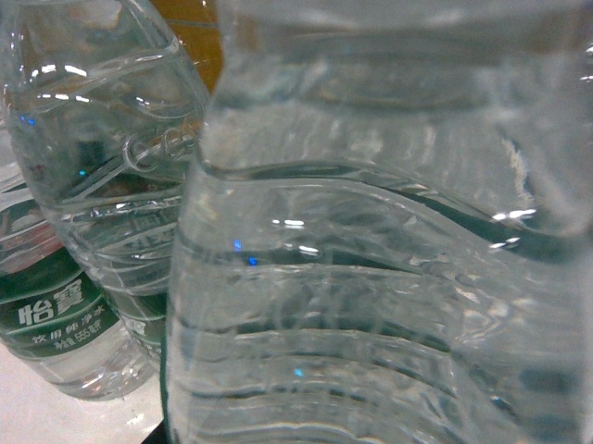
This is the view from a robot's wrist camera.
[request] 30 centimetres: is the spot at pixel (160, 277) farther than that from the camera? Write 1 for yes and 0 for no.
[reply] 0
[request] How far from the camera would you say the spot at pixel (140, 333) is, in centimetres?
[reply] about 14.3 centimetres
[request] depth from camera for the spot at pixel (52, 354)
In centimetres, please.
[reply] about 16.4 centimetres
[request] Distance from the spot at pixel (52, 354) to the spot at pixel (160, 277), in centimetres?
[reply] about 8.5 centimetres
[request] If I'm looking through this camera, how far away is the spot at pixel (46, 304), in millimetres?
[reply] about 146 millimetres
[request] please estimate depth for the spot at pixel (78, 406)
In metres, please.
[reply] about 0.209 metres
